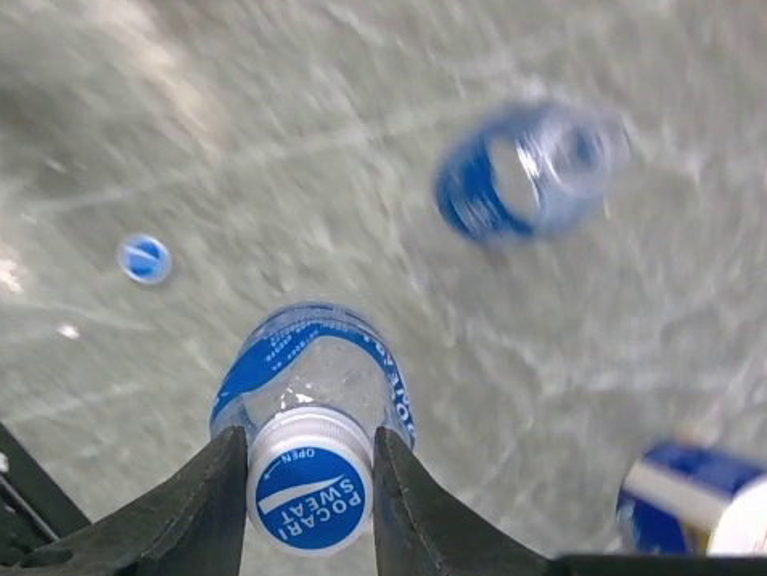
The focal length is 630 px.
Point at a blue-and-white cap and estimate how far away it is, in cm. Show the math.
Pixel: (311, 456)
Opposite edges: (309, 407), (309, 555)
Apparent size = 555 - 407 = 148 px
Physical size ≈ 3.5 cm
Depth = focal length × physical size / apparent size = 630 × 3.5 / 148 = 14.9 cm
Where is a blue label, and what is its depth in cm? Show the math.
Pixel: (311, 497)
Opposite edges: (254, 498), (364, 498)
Apparent size = 364 - 254 = 110 px
Physical size ≈ 2.5 cm
Depth = focal length × physical size / apparent size = 630 × 2.5 / 110 = 14.3 cm
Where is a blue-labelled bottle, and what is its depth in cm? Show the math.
Pixel: (536, 168)
Opposite edges: (524, 105), (538, 233)
Apparent size = √((538 - 524)² + (233 - 105)²) = 129 px
Physical size ≈ 5.6 cm
Depth = focal length × physical size / apparent size = 630 × 5.6 / 129 = 27.3 cm
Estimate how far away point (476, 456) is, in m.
0.476
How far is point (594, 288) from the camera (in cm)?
47.5
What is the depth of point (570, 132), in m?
0.252
